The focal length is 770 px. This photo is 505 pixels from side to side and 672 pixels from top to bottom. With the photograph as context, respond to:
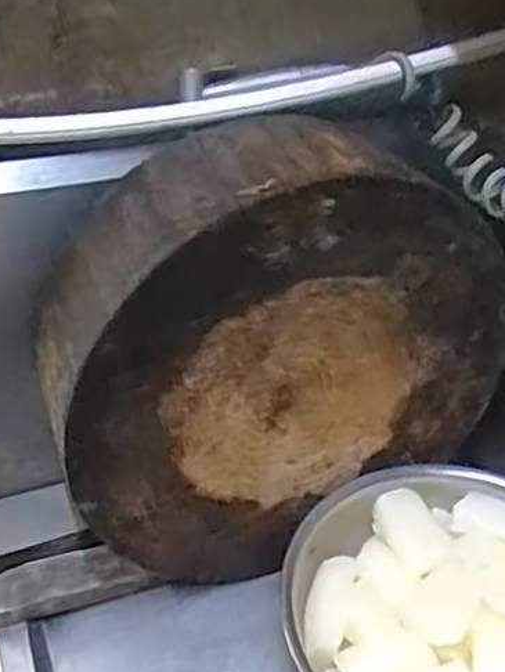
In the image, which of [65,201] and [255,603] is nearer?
[65,201]

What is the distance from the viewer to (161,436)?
629mm

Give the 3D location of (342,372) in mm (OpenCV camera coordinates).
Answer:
(83, 34, 704)

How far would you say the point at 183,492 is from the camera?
2.264 ft

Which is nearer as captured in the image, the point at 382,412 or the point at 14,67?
the point at 14,67

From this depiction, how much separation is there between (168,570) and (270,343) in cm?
26.3

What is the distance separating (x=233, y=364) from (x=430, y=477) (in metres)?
0.275

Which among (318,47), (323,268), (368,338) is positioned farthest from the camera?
(318,47)

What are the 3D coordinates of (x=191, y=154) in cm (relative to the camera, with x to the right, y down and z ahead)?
(-4.9, -14.8, 62.7)

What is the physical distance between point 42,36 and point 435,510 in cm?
57.5

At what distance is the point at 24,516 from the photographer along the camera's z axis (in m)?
0.795

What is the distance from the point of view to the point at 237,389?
651 millimetres

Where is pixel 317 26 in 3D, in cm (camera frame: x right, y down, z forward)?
(6.3, -29.7, 74.1)

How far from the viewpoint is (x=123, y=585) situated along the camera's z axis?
768 millimetres

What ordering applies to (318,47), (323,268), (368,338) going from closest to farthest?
(323,268) < (368,338) < (318,47)

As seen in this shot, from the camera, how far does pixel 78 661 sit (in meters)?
0.740

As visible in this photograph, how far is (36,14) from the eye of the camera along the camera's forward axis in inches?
24.61

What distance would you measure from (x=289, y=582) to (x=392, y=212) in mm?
337

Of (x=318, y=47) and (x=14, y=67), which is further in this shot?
(x=318, y=47)

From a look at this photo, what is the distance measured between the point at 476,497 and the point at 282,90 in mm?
436

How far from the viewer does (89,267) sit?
2.006 ft

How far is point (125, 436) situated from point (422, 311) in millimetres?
285

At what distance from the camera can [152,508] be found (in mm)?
685
